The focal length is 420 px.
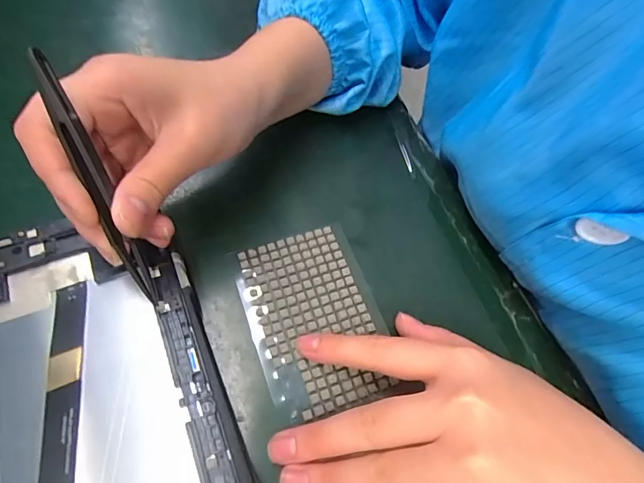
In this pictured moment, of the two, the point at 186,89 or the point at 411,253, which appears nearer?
the point at 186,89

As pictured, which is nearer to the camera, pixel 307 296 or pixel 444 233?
pixel 307 296

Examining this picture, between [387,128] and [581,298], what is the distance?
0.563 ft

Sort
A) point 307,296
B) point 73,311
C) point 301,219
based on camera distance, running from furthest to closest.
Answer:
point 301,219
point 307,296
point 73,311

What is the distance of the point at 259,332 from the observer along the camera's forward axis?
22.2cm

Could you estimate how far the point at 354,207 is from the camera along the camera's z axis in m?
0.270

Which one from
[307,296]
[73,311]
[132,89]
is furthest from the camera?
[307,296]

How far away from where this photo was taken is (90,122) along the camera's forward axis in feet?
0.572

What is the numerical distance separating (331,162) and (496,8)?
128 mm

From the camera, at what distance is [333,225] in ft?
0.850

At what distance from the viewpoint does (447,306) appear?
0.778 feet

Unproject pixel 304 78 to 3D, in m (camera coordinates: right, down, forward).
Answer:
(-0.011, -0.098, 0.251)

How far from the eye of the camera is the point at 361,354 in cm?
20.0

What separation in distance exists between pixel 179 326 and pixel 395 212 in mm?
149

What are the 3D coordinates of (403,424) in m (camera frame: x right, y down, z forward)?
(0.034, 0.076, 0.172)

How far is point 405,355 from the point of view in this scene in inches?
7.46

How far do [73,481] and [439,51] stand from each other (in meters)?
0.288

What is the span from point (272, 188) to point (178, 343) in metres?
0.116

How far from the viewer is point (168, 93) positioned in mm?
185

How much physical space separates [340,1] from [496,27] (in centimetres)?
9.2

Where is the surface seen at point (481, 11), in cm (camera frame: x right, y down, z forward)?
(8.5, -12.2, 22.0)

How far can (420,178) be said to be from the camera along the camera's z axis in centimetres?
28.2
